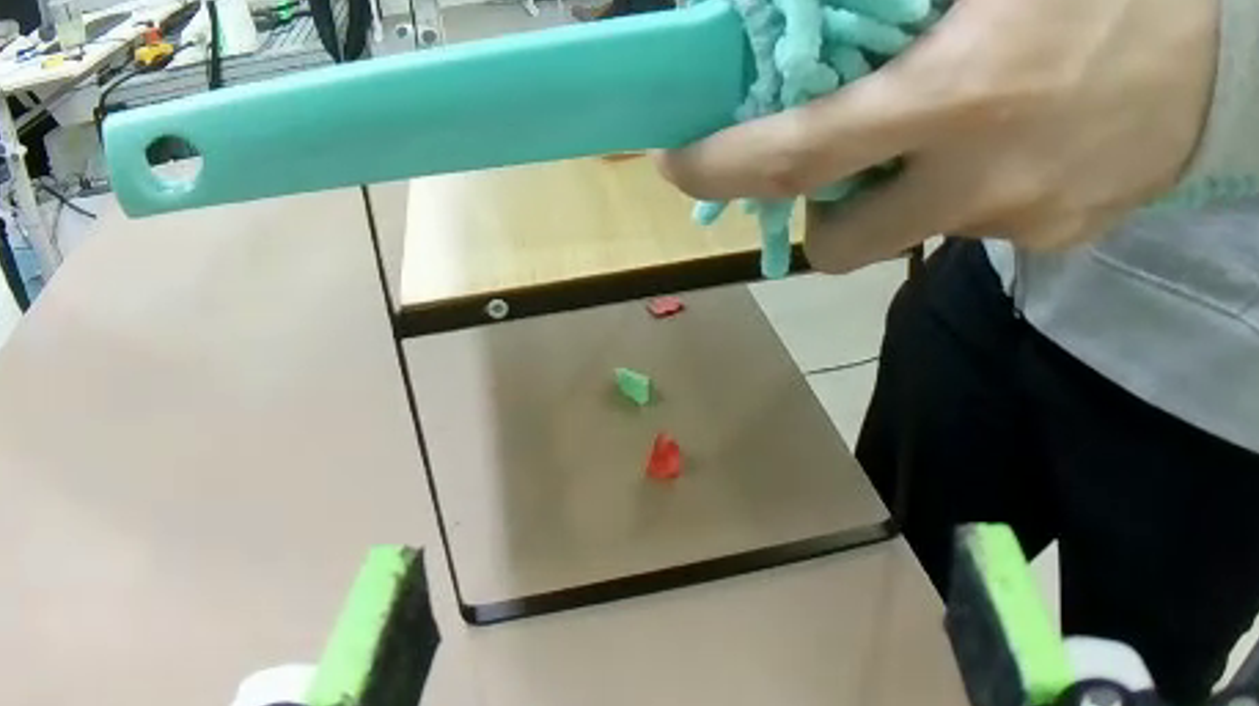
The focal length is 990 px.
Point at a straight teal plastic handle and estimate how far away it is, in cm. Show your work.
Location: (630, 83)
Opposite edges: (418, 53), (439, 172)
Size in the image = sqrt((439 - 418)^2 + (172 - 53)^2) = 121 px
Physical size ≈ 2.7 cm
Depth = focal length * physical size / size in the image = 990 * 2.7 / 121 = 22.1 cm
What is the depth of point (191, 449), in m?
0.561
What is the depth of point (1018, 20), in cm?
19.4
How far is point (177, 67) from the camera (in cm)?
221.9
